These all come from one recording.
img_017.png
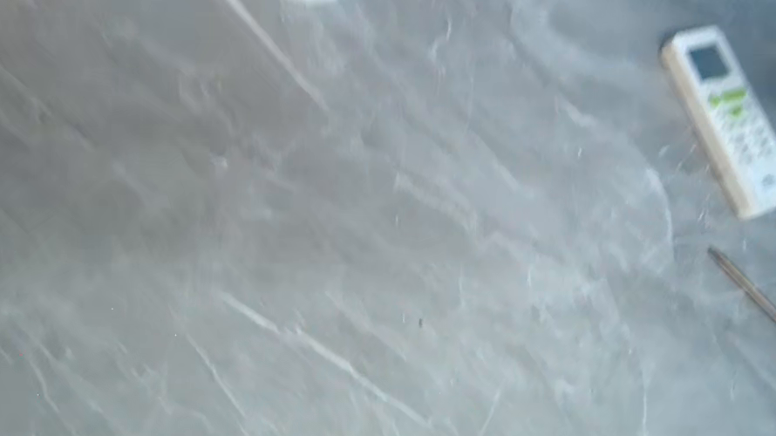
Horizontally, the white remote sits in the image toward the right.
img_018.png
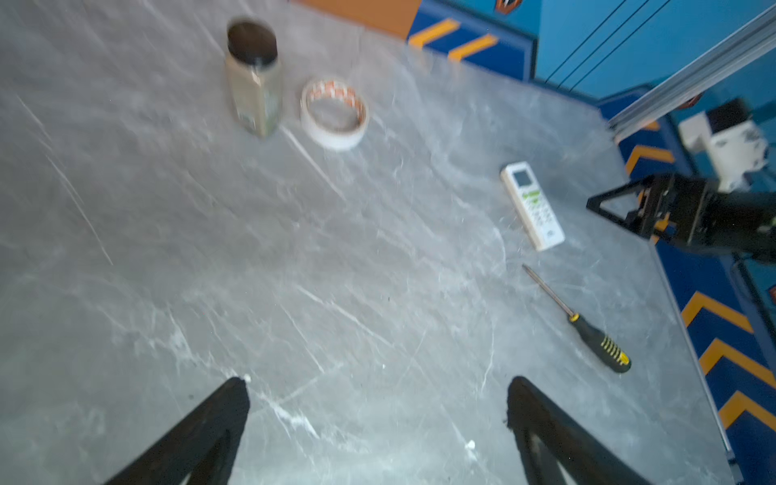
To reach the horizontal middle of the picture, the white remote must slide left.
